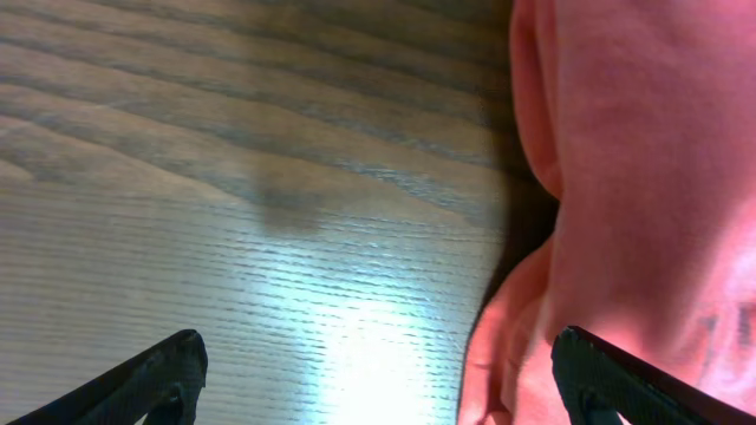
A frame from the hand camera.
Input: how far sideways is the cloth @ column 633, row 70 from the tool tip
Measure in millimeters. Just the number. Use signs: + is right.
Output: 87
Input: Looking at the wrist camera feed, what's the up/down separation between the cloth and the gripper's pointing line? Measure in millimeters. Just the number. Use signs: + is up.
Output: 59
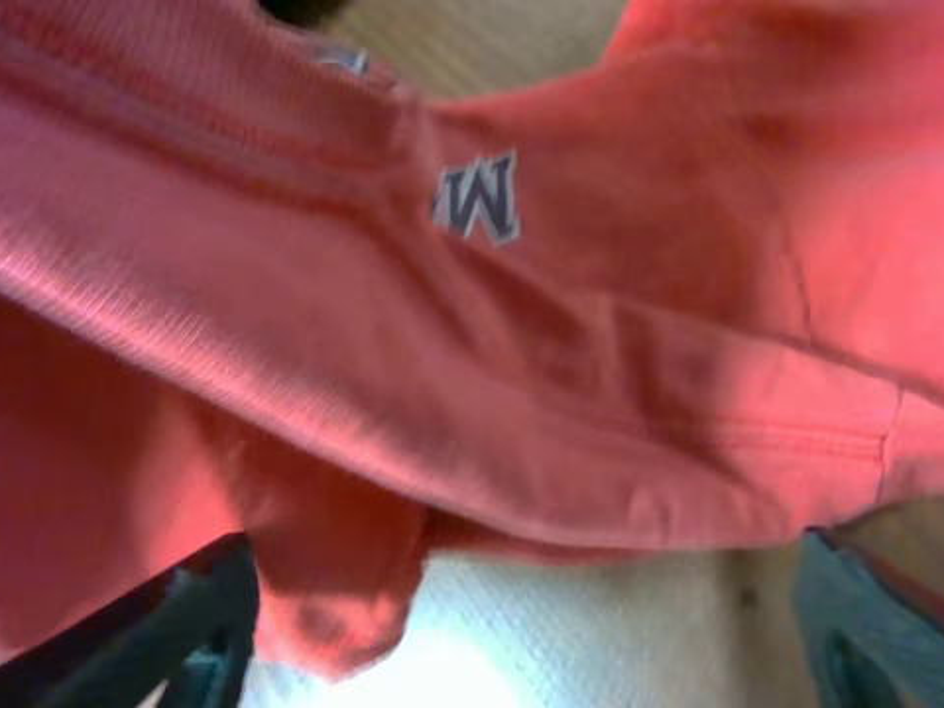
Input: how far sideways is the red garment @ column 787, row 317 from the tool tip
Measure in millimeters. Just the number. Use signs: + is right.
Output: 76
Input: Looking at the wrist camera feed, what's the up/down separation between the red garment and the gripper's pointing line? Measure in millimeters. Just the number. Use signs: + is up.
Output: 4
